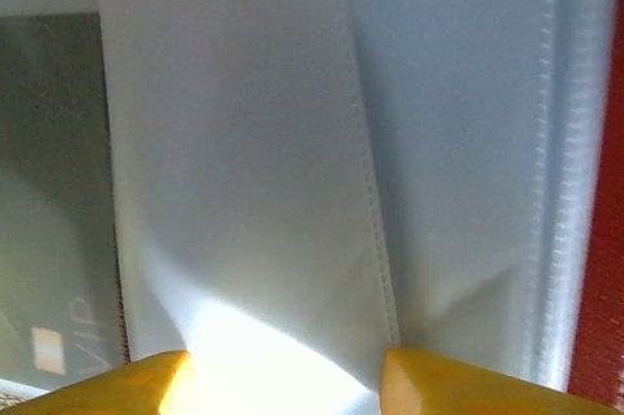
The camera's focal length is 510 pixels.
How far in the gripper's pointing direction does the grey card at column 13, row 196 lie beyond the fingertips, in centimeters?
3.1 centimeters
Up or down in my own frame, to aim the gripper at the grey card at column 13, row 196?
up
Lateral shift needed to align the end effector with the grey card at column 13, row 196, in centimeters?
left: 6.1 centimeters
